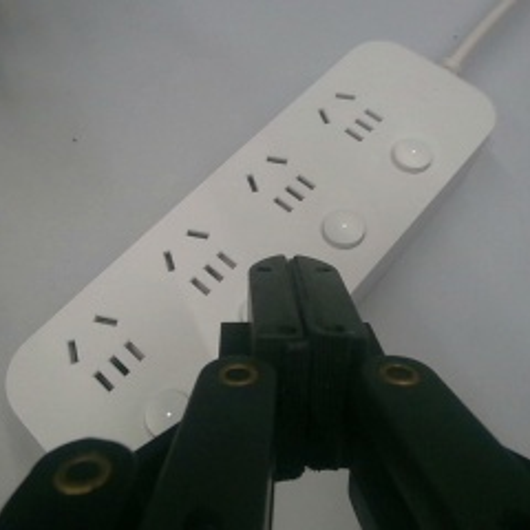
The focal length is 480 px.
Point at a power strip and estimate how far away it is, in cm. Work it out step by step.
Pixel: (321, 193)
Edges: (47, 447), (462, 79)
Apparent size = √((462 - 47)² + (447 - 79)²) = 555 px
Physical size ≈ 20.5 cm
Distance from the camera = focal length · physical size / apparent size = 480 · 20.5 / 555 = 17.7 cm
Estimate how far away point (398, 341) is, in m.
0.185
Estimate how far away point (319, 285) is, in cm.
8.4
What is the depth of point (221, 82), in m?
0.242
